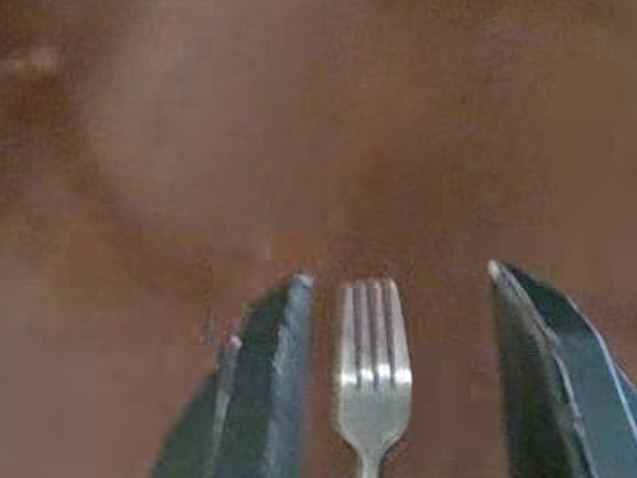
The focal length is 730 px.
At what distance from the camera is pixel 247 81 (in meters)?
0.40

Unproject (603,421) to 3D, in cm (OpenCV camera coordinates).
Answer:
(2.9, 1.9, 7.5)

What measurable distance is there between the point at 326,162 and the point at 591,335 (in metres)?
0.25

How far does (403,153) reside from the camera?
1.083 feet

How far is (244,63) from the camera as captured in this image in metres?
0.42

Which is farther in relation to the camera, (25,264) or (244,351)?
(25,264)

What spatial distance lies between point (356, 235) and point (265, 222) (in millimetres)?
42

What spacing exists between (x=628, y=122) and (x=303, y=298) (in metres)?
0.25

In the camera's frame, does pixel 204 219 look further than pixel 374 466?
Yes

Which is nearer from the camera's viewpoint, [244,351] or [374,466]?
[244,351]

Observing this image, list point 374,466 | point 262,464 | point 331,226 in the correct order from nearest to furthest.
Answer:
point 262,464
point 374,466
point 331,226

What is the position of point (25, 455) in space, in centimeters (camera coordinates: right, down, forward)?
(-10.4, 7.6, 26.4)

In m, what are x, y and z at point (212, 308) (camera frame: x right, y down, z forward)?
(-0.042, 0.027, 0.289)

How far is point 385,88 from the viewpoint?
36.9 centimetres

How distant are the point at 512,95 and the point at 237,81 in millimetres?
152

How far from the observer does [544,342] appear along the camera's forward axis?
3.40 inches

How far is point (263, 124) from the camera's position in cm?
37.0

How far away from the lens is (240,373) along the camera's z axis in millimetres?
87

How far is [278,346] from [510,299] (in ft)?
0.10

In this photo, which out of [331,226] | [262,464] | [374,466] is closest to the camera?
[262,464]

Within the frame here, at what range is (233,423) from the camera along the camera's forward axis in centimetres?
8.0

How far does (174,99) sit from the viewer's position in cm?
40.8
